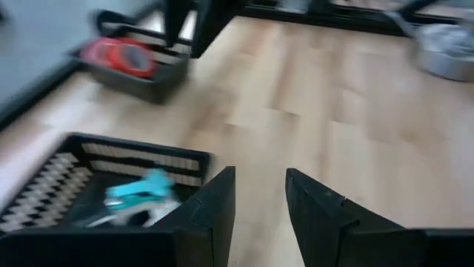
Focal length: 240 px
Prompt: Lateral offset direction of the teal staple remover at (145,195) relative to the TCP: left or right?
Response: left

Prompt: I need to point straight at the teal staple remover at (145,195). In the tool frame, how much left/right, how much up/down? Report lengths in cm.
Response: 9.8 cm to the left / 7.3 cm down

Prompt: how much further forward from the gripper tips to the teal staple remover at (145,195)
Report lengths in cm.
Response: about 9.4 cm

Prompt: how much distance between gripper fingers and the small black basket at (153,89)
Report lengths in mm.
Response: about 257 mm

